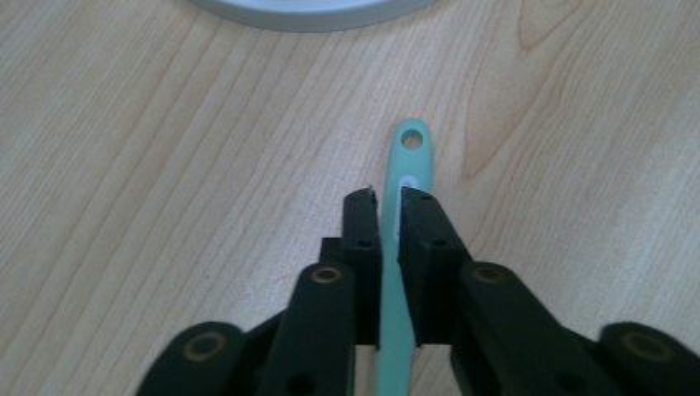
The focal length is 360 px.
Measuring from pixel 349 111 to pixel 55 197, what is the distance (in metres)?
0.126

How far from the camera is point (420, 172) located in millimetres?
127

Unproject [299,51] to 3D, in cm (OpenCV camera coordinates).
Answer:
(-2.0, -5.8, 14.3)

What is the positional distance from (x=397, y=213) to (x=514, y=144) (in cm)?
5.6

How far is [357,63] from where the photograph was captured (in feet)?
0.459

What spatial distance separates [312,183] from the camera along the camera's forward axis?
0.446 ft

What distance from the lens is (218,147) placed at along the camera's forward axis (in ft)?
0.464

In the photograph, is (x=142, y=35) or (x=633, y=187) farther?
(x=142, y=35)

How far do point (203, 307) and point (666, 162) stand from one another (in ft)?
0.573

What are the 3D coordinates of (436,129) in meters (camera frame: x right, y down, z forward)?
(0.033, -0.025, 0.134)

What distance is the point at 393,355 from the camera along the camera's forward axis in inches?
4.54

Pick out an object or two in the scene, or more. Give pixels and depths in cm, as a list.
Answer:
- flat mint-green plastic handle (390,225): 11.0 cm

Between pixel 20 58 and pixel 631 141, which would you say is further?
pixel 20 58

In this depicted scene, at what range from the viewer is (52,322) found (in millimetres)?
140

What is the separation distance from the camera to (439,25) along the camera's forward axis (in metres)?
0.139

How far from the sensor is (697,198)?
12.2 cm

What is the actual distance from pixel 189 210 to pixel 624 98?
6.61 inches
